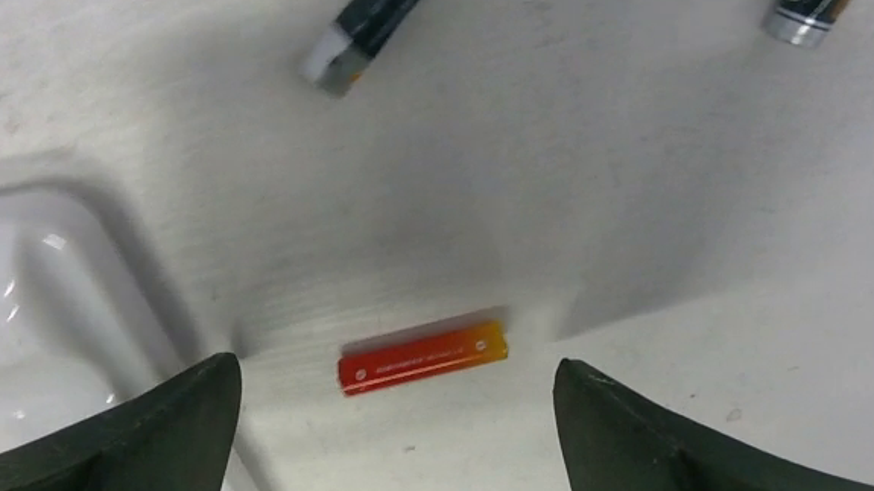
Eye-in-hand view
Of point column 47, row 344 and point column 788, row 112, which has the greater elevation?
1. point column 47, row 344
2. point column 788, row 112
1
